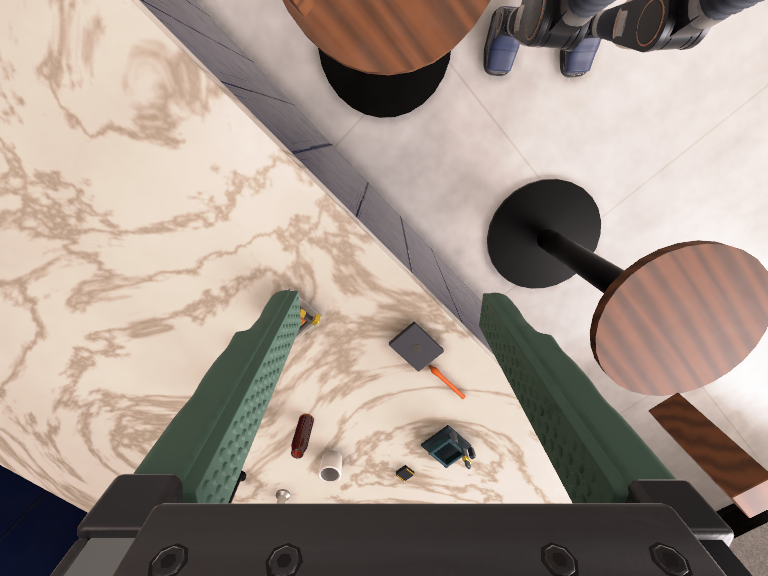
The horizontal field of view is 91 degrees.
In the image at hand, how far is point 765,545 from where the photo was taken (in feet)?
4.627

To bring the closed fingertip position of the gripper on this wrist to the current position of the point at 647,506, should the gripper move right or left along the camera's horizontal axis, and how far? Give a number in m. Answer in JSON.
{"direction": "right", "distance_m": 0.038}

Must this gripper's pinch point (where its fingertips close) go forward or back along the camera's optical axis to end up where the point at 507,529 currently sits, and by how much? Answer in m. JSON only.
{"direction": "back", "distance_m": 0.114}

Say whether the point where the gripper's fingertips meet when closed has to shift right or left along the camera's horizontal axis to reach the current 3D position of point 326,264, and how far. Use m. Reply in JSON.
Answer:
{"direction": "left", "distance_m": 0.087}

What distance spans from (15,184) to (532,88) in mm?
1389

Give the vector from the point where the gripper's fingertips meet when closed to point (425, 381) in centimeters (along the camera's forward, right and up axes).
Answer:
(45.6, 6.6, -14.7)

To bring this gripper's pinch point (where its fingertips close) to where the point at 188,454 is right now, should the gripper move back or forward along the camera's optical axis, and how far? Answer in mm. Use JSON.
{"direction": "back", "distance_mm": 90}

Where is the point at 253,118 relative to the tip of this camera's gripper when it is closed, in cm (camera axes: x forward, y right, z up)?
(31.7, -17.2, 22.9)

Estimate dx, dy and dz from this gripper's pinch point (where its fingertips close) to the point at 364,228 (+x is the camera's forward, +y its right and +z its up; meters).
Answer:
(0.375, -0.031, 0.096)

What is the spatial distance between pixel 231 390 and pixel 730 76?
1.853m

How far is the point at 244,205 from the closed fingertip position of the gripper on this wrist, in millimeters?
414

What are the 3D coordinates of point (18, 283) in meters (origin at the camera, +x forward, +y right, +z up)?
(0.556, -0.544, 0.007)

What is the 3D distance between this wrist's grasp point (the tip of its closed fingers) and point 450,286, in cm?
103.2

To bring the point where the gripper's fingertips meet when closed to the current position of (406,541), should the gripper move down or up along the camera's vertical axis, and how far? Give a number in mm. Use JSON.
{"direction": "down", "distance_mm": 26}

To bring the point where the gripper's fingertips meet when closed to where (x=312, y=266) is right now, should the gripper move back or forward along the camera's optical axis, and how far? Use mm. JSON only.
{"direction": "forward", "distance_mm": 378}

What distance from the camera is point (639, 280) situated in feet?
2.454

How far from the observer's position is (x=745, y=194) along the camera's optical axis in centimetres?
142.5

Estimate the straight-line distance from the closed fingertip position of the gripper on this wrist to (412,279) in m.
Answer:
0.390

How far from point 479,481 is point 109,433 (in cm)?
68.1

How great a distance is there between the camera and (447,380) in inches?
24.15
